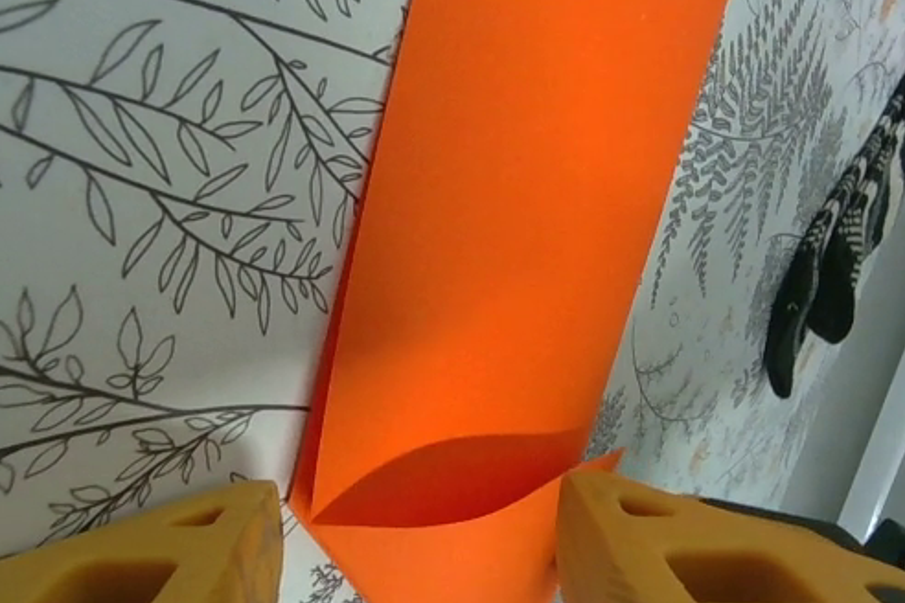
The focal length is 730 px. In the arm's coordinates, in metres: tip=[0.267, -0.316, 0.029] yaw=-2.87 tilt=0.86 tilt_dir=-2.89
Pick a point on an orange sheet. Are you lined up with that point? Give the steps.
Orange sheet: pixel (565, 15)
Spot straight below the gripper: (330, 453)
Gap right in the picture ≈ 0.052 m
Gap up in the picture ≈ 0.054 m
Picture right, in the arm's axes = (cos(yaw), sin(yaw)) = (cos(-2.87), sin(-2.87)) = (-0.963, -0.268)
Picture up, in the arm's axes = (-sin(yaw), cos(yaw)) = (0.268, -0.963)
Move = gap right × picture right + gap up × picture up = 0.052 × (-0.963, -0.268) + 0.054 × (0.268, -0.963) = (-0.036, -0.066) m
Target = tip + move = (0.267, -0.316) + (-0.036, -0.066) = (0.231, -0.382) m
Length of the move = √((-0.036)² + (-0.066)²) = 0.075 m
Lined up (within 0.02 m)? 0.075 ≥ 0.02, so no
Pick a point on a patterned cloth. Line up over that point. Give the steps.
Patterned cloth: pixel (111, 21)
Spot straight below the gripper: (330, 453)
Gap right in the picture ≈ -0.020 m
Gap up in the picture ≈ 0.063 m
Picture right, in the arm's axes = (cos(yaw), sin(yaw)) = (cos(-2.87), sin(-2.87)) = (-0.963, -0.268)
Picture up, in the arm's axes = (-sin(yaw), cos(yaw)) = (0.268, -0.963)
Move = gap right × picture right + gap up × picture up = -0.020 × (-0.963, -0.268) + 0.063 × (0.268, -0.963) = (0.036, -0.055) m
Target = tip + move = (0.267, -0.316) + (0.036, -0.055) = (0.303, -0.371) m
Length of the move = √(0.036² + (-0.055)²) = 0.066 m
Lined up to begin with (within 0.02 m)? 0.066 ≥ 0.02, so no
